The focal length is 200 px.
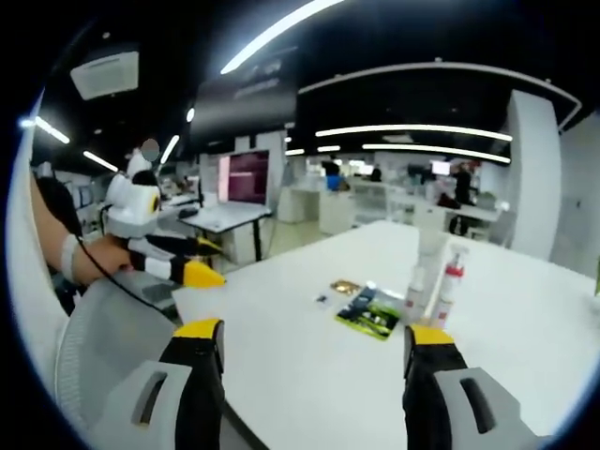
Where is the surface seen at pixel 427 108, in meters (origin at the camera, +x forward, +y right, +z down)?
(2.997, 2.363, -2.603)

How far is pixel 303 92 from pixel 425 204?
9.388ft

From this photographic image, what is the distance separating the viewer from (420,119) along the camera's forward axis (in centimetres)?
363.2

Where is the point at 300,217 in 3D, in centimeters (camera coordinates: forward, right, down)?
(384.3, -23.5, -33.0)

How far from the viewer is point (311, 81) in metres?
2.623

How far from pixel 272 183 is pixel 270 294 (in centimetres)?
45.1

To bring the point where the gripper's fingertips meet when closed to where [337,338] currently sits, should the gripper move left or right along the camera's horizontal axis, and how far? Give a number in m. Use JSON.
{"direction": "right", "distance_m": 0.033}

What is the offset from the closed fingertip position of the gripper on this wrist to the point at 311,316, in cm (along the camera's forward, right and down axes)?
(24.7, -1.3, 11.0)

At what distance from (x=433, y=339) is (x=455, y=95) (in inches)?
158.43

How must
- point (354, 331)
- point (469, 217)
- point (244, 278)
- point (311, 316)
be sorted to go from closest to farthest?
1. point (354, 331)
2. point (311, 316)
3. point (244, 278)
4. point (469, 217)

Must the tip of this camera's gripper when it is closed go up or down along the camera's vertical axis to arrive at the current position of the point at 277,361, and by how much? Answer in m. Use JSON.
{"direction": "down", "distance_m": 0.144}

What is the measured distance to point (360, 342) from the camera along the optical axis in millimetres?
302

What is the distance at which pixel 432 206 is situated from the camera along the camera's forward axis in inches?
82.68

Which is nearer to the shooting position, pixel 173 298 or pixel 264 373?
pixel 264 373

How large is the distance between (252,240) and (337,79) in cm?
270.9

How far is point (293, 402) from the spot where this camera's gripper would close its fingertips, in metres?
0.180

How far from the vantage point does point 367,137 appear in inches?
195.34

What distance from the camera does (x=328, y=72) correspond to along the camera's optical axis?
2334 mm

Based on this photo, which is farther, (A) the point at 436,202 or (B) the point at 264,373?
(A) the point at 436,202

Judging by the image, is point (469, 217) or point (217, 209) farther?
point (469, 217)

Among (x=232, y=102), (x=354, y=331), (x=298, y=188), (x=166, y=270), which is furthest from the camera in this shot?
(x=298, y=188)

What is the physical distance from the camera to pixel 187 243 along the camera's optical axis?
0.263 meters

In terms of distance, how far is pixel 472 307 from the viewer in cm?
34.1

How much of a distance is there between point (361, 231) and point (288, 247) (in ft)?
5.989

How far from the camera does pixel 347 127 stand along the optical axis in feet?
15.859

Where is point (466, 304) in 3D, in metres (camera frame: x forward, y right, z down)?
(0.359, 0.378, 0.173)

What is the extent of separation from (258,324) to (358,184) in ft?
6.271
